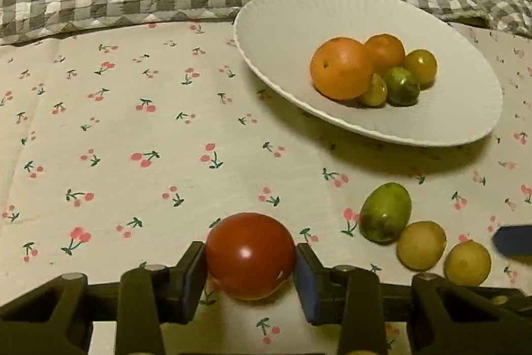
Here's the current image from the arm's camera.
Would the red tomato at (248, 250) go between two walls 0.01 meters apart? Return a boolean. False
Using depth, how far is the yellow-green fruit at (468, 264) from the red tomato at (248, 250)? 0.120 meters
